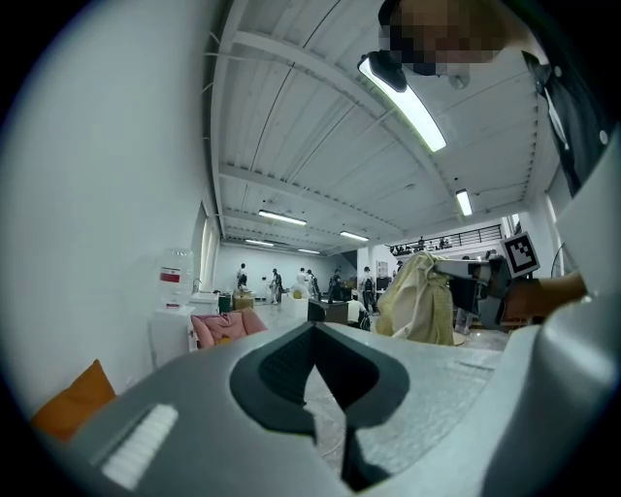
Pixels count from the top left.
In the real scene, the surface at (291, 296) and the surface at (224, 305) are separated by 2.15 m, point to point.
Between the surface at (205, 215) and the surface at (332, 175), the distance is 3.05 m.
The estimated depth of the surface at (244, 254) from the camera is 5.13 m.
